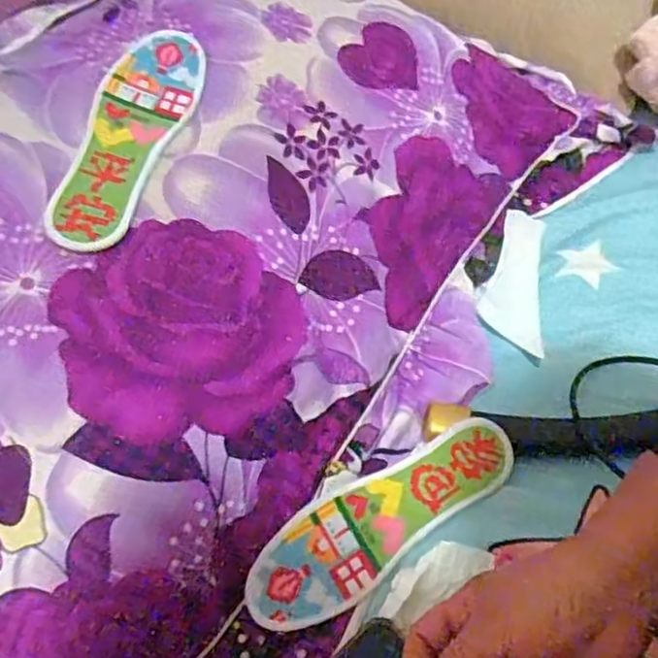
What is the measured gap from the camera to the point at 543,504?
0.489 meters

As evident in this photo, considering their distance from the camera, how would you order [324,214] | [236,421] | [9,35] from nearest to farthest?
1. [236,421]
2. [324,214]
3. [9,35]

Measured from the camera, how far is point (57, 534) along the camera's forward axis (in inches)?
15.17

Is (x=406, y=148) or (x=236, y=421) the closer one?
(x=236, y=421)

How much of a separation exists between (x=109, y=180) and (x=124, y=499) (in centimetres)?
22.3

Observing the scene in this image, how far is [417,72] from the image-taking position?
60.5 cm

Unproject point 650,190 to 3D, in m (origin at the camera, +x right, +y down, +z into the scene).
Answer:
(0.312, -0.134, 0.662)

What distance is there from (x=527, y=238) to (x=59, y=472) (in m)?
0.440

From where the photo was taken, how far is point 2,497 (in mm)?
389

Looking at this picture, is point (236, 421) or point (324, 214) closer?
point (236, 421)

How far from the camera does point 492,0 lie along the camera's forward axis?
72.2 centimetres

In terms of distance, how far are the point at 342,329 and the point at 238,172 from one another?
0.463 feet

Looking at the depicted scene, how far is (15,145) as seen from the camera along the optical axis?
1.562 feet

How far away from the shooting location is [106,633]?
388 millimetres

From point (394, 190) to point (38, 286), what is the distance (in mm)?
280

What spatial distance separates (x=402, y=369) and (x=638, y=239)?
26.8cm

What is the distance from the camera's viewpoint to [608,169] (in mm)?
682

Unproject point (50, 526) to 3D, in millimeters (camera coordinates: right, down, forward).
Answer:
(-157, 112, 386)

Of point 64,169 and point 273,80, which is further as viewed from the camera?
point 273,80

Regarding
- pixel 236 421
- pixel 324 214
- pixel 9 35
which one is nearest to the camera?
pixel 236 421

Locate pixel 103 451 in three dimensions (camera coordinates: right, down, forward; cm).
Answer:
(-13.5, 7.4, 40.9)

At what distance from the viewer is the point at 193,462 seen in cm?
42.3

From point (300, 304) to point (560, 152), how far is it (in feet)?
1.115
